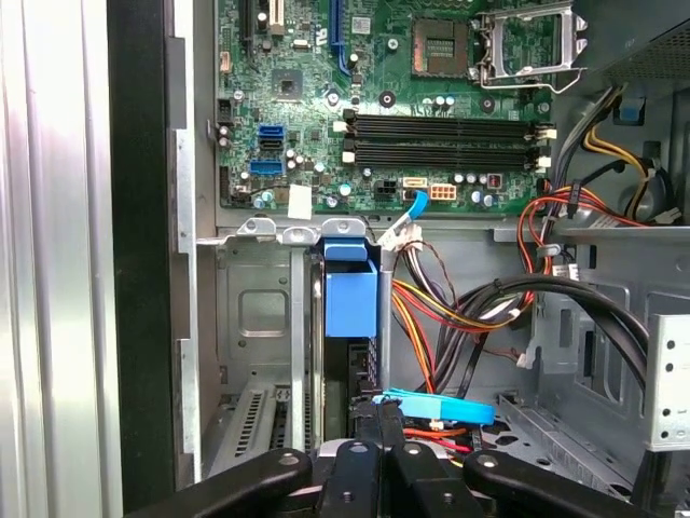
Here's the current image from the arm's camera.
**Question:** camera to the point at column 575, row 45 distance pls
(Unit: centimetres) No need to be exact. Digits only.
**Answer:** 29

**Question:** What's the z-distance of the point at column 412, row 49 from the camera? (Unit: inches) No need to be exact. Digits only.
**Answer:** 12

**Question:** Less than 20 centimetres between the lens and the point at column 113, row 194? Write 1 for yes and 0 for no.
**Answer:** 1

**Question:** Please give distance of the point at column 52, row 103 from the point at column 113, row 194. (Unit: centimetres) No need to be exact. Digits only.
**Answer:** 22

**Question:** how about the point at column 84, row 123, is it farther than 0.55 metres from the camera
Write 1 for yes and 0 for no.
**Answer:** 0

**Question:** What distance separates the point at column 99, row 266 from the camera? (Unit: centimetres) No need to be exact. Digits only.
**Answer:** 31

